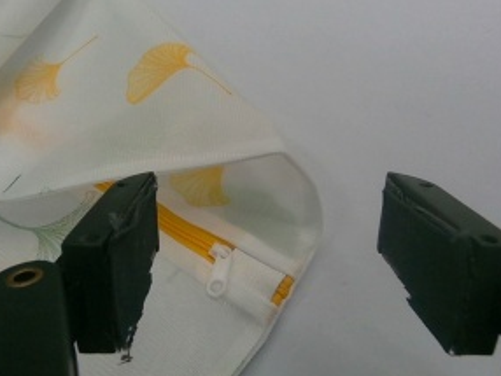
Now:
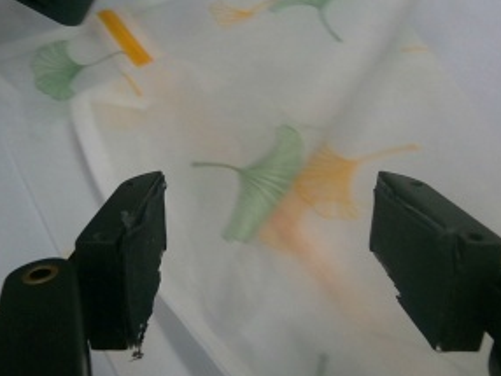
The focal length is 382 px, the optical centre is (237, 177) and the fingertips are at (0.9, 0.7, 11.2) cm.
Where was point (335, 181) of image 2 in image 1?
[46, 80]
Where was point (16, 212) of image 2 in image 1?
out of view
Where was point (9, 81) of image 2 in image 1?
out of view
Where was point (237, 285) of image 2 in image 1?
out of view
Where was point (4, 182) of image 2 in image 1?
out of view
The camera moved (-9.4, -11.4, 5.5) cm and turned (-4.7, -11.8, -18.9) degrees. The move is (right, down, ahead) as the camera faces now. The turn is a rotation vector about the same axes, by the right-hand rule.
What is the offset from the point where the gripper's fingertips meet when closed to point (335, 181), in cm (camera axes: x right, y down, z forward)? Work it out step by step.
In image 1: (46, 80)
Lens distortion: small
Without the rotation = (46, 80) rotated by (4.7, 11.8, 18.9) degrees = (175, 12)
Shift in y = 12 - 181 = -169 px
Pixels from centre = 12 - 177 = -165 px
Depth = (focal length × move down - pixels from centre × move ahead) / shift = (382 × (-11.4) - (-165) × 5.5) / (-169) = (-4354.8 - (-907.5)) / (-169) = -3447.3 / (-169) = 20.4 cm
Right of the camera = (x - centre x) × depth / focal length = (335 - 237) × 20.4 / 382 = 5.2 cm
Down from the camera = (y - centre y) × depth / focal length = (181 - 177) × 20.4 / 382 = 0.2 cm
Offset = (right, down, depth) - fingertips = (5.2, 0.2, 20.4) - (0.9, 0.7, 11.2) = (4.3, -0.5, 9.2) cm
Between the fingers? no
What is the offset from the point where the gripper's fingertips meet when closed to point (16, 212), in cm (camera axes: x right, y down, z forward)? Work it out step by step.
In image 1: out of view, so can't triangulate
Estimated depth ≈ 19.3 cm
Right of the camera = (x - centre x) × depth / focal length = (16 - 237) × 19.3 / 382 = -11.2 cm
Down from the camera = (y - centre y) × depth / focal length = (212 - 177) × 19.3 / 382 = 1.8 cm
Offset = (right, down, depth) - fingertips = (-11.2, 1.8, 19.3) - (0.9, 0.7, 11.2) = (-12.1, 1.1, 8.1) cm
Between the fingers? no
